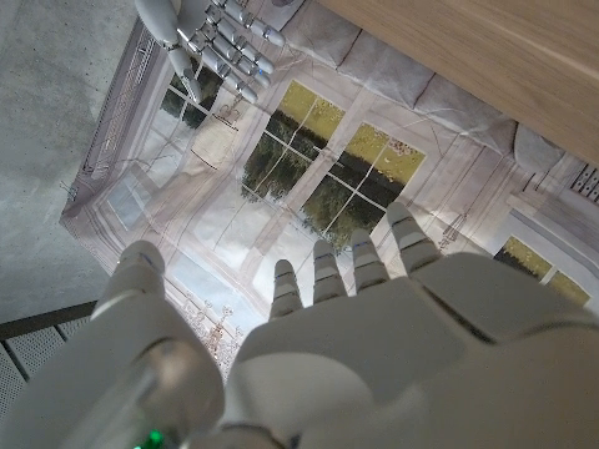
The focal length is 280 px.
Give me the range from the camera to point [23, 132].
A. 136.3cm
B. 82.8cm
B.
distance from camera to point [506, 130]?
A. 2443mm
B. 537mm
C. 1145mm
B.
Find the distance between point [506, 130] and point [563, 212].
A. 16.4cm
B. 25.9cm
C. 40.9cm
A.
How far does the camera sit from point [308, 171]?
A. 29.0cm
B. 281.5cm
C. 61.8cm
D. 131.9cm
C.
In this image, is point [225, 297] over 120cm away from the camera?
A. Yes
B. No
B.
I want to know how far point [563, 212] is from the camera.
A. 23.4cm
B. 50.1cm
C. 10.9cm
B.
